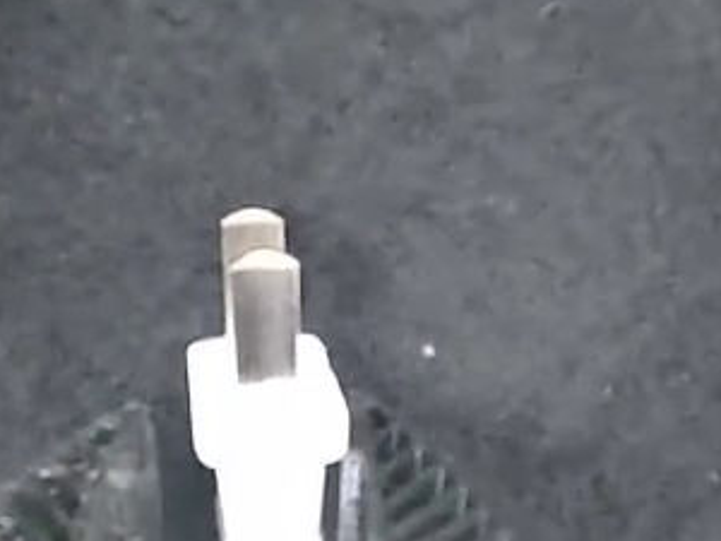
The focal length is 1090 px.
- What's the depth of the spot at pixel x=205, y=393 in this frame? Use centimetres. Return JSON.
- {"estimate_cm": 11.0}
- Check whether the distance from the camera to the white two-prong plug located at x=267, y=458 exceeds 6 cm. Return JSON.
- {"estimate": true}
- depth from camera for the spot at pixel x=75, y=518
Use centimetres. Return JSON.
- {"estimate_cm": 10.2}
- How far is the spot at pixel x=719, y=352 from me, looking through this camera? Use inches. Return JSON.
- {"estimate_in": 5.0}
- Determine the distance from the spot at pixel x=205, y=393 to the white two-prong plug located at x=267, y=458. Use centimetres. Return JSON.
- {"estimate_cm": 1.0}
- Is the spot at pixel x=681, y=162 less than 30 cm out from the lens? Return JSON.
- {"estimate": true}
